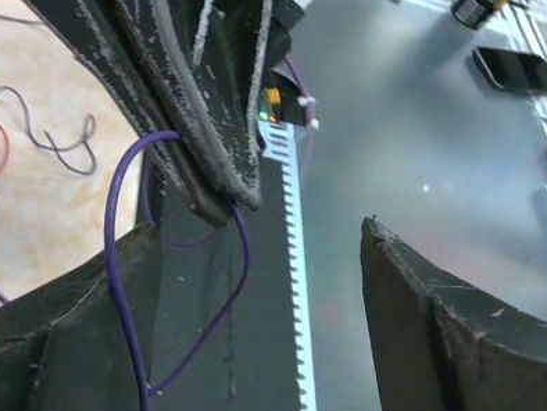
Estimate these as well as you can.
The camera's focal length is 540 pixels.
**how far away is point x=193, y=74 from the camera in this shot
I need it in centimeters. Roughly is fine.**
12

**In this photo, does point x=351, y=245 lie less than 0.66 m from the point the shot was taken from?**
Yep

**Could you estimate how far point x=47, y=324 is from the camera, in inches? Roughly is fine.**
3

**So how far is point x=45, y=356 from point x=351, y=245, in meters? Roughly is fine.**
0.45

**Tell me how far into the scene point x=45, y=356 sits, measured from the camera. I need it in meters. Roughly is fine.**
0.07

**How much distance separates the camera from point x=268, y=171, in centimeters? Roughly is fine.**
51

